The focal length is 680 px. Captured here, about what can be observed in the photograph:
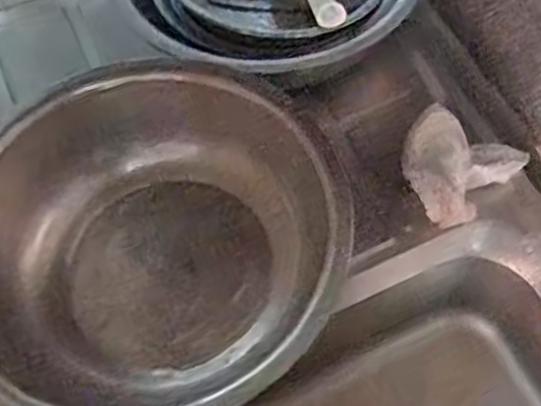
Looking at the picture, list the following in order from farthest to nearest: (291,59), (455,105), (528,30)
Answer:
(455,105) → (291,59) → (528,30)

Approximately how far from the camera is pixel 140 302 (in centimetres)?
65.6

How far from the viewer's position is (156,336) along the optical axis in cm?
65.1

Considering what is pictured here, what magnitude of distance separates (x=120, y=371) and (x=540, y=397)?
437 mm

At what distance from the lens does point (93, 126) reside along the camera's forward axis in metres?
0.653

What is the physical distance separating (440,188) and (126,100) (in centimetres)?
30.4

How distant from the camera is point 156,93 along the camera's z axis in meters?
0.659

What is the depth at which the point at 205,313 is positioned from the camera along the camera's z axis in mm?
663

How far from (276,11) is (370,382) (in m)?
0.464

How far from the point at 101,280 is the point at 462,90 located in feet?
1.445

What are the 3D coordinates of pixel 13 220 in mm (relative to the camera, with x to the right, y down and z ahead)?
(-215, 15, 625)

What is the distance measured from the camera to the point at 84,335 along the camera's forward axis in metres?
0.633

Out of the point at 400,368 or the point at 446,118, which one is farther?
the point at 400,368

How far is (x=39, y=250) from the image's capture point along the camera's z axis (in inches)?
24.89

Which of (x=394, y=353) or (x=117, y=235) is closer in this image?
(x=117, y=235)

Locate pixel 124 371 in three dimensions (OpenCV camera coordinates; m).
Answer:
(-0.126, 0.150, 0.634)

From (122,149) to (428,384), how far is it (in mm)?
423

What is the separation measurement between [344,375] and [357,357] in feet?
0.085

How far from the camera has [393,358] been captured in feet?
2.579

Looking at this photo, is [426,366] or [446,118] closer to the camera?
[446,118]

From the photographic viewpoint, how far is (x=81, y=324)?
635 mm

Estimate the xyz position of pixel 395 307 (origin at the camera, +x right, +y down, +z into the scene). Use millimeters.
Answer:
(148, 124, 794)

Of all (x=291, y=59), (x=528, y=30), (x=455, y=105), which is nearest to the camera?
(x=528, y=30)
